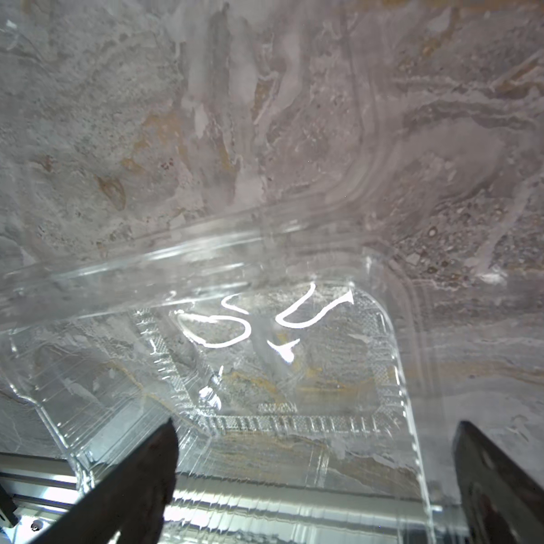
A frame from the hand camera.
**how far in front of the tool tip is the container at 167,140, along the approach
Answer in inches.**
~3.2in.

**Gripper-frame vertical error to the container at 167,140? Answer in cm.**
Up: 7.4cm.

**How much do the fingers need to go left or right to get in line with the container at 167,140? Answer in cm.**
Left: 6.5cm.

